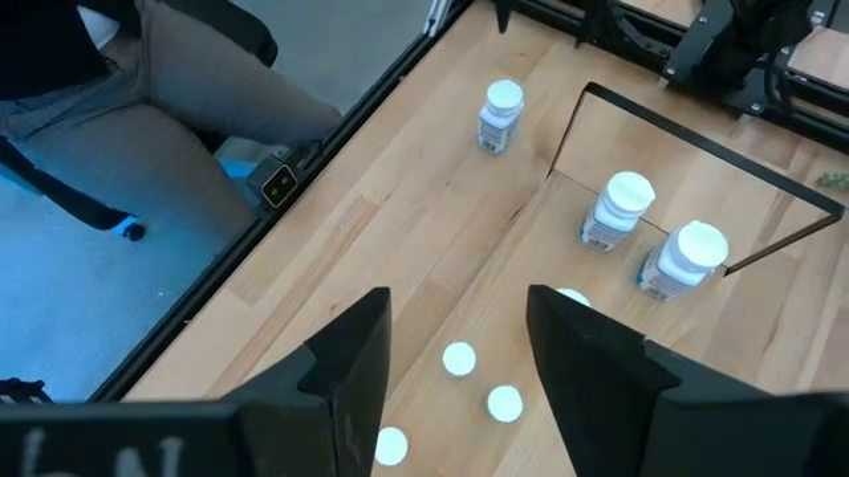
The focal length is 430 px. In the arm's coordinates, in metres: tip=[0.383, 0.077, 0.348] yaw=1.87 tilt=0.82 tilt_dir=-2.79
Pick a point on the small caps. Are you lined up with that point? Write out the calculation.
Small caps: pixel (459, 358)
Where the gripper would land, going straight down: (450, 410)
Offset right in the image ≈ 0.007 m
Offset up in the image ≈ 0.034 m
Image right, in the arm's axes = (cos(yaw), sin(yaw)) = (cos(1.87), sin(1.87)) = (-0.295, 0.956)
Image up, in the arm's axes = (-sin(yaw), cos(yaw)) = (-0.956, -0.295)
Move = offset right · image right + offset up · image up = 0.007 · (-0.295, 0.956) + 0.034 · (-0.956, -0.295) = (-0.035, -0.003) m
New position = tip + move = (0.383, 0.077) + (-0.035, -0.003) = (0.348, 0.074) m
Length of the move = √((-0.035)² + (-0.003)²) = 0.035 m
Lined up (within 0.02 m)? 0.035 ≥ 0.02, so no
